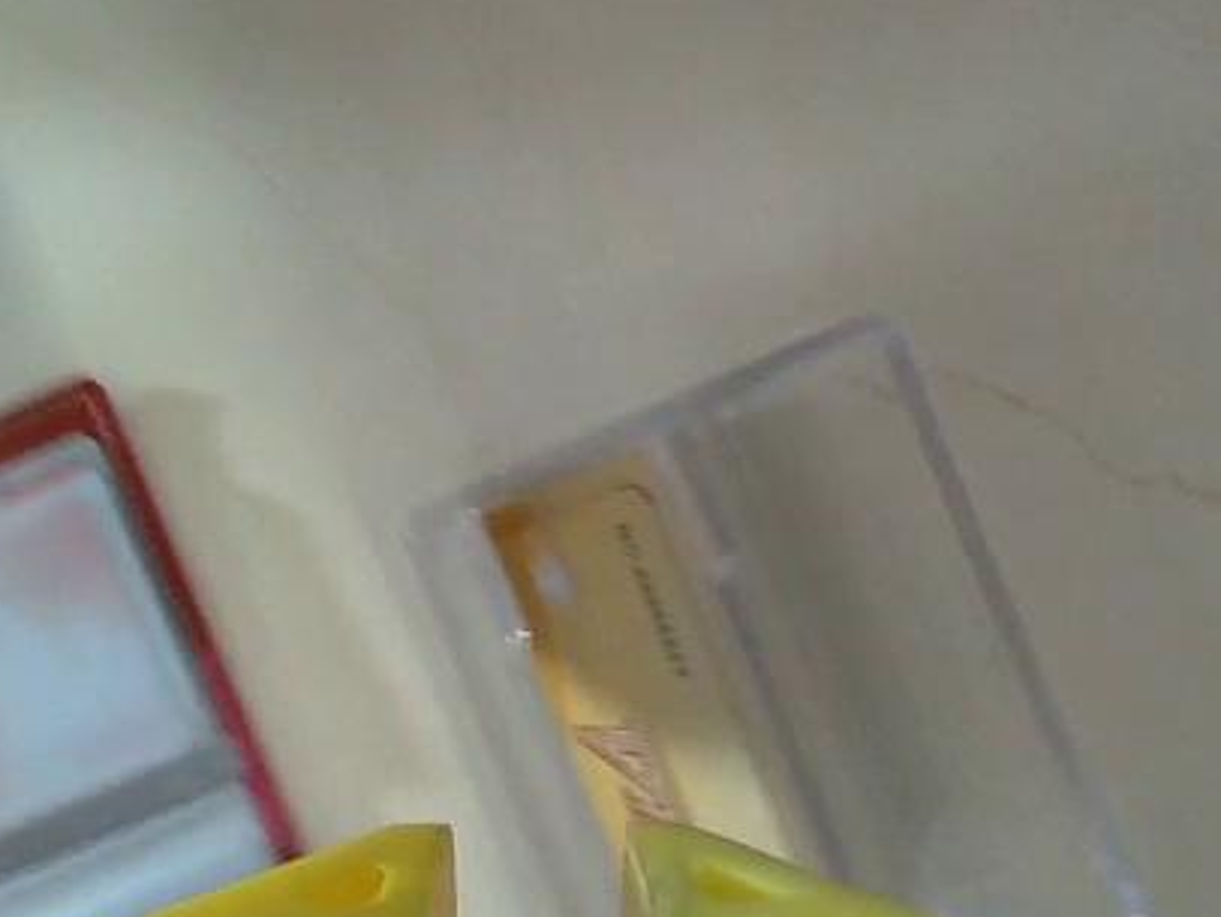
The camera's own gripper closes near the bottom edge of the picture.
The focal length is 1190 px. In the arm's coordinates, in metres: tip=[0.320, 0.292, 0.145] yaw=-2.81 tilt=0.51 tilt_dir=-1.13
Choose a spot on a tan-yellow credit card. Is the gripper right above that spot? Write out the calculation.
Tan-yellow credit card: at (639, 683)
Spot straight below the gripper: (574, 686)
Gap right in the image ≈ 0.010 m
Gap up in the image ≈ 0.002 m
Image right, in the arm's axes = (cos(yaw), sin(yaw)) = (cos(-2.81), sin(-2.81)) = (-0.946, -0.326)
Image up, in the arm's axes = (-sin(yaw), cos(yaw)) = (0.326, -0.946)
Move = gap right * image right + gap up * image up = 0.010 * (-0.946, -0.326) + 0.002 * (0.326, -0.946) = (-0.009, -0.005) m
New position = tip + move = (0.320, 0.292) + (-0.009, -0.005) = (0.311, 0.287) m
Length of the move = sqrt((-0.009)^2 + (-0.005)^2) = 0.010 m
Lined up (within 0.02 m)? 0.010 < 0.02, so yes
